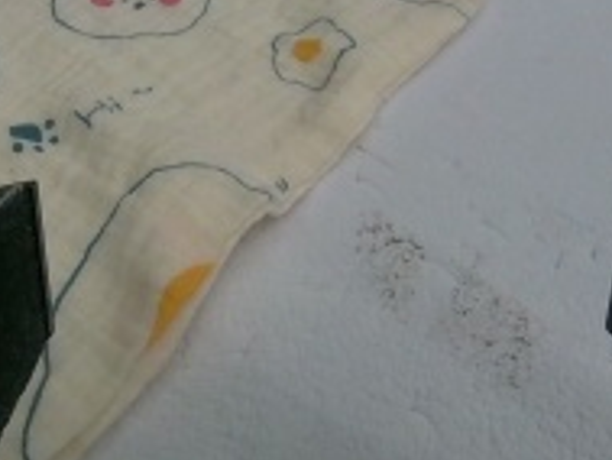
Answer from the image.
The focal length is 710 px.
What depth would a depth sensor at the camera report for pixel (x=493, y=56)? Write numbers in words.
Twenty-three centimetres
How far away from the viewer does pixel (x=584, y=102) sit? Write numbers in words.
Twenty-one centimetres
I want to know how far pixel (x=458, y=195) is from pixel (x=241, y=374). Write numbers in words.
Eight centimetres
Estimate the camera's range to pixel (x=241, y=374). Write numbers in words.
Fifteen centimetres
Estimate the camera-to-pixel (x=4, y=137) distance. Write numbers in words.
Nineteen centimetres
